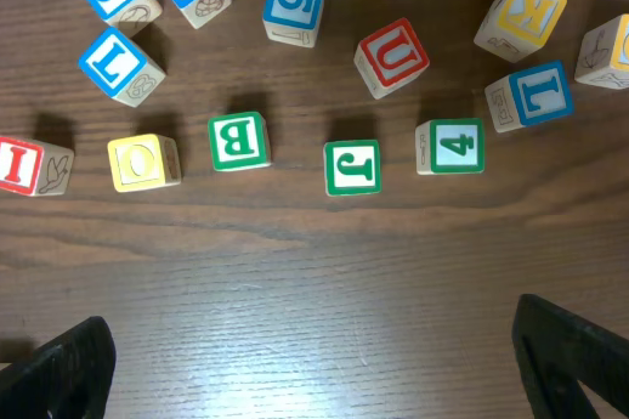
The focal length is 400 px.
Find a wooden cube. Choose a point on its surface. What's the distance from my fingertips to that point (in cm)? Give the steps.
Where the fingertips would meet: at (300, 343), depth ~ 9.5 cm
Wooden cube: at (30, 164), depth ~ 22.5 cm
Ahead = object depth - fingertip depth = 22.5 - 9.5 = 13.0 cm
Right of the fingertips ~ -15.5 cm
Down from the fingertips ~ -5.4 cm
Total distance = sqrt(ahead**2 + right**2 + down**2) = sqrt(13.0**2 + (-15.5)**2 + (-5.4)**2) = 20.9 cm
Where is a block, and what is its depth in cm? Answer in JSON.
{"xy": [627, 46], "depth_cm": 21.3}
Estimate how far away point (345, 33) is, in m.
0.25
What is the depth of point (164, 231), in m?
0.26
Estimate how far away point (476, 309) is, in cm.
25.2
